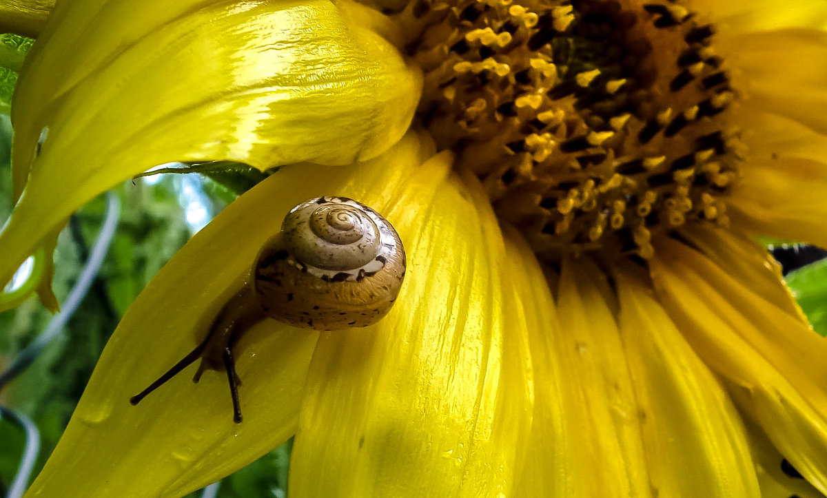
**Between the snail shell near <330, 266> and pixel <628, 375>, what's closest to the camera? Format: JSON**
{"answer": "snail shell near <330, 266>"}

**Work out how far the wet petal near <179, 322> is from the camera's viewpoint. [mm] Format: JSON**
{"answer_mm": 103}

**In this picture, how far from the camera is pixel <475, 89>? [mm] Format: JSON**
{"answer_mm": 133}

